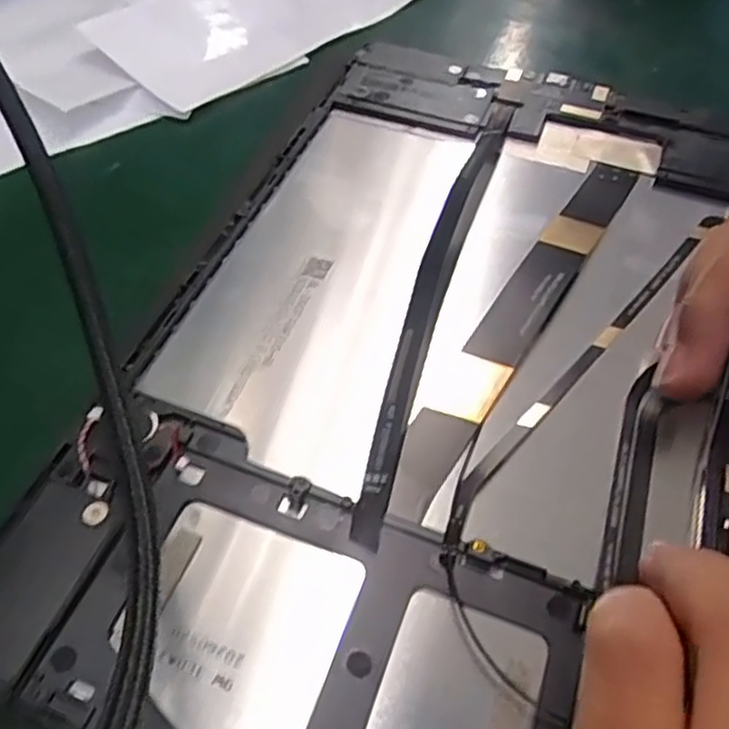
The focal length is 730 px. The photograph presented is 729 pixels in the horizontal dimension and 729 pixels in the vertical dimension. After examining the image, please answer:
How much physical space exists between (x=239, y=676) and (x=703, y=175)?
19.6 cm

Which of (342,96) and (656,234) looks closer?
(656,234)

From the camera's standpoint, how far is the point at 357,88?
0.824 feet

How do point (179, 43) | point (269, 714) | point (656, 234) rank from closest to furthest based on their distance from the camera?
point (269, 714), point (656, 234), point (179, 43)

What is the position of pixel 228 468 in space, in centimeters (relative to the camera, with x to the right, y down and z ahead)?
(-3.1, 2.3, 16.4)

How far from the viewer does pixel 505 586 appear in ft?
0.49

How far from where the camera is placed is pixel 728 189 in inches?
8.84

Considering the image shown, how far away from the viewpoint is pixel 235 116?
289 mm

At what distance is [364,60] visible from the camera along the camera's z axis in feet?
0.86

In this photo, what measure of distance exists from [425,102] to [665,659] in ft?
0.63

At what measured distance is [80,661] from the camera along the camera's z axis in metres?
0.14

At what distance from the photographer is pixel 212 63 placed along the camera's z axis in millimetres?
307

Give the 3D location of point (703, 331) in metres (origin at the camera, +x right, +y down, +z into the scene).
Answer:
(0.074, -0.008, 0.160)

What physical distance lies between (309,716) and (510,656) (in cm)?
4.0

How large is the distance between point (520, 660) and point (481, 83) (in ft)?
0.63

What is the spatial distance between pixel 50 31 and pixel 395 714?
1.001 feet

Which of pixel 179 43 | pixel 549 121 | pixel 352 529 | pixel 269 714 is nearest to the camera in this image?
pixel 269 714

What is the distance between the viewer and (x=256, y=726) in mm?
134

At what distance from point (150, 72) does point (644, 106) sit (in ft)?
0.63

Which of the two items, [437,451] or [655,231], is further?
[655,231]

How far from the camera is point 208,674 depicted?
0.14 metres

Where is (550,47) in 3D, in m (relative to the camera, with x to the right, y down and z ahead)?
(0.084, -0.145, 0.328)

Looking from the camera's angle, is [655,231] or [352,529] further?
[655,231]
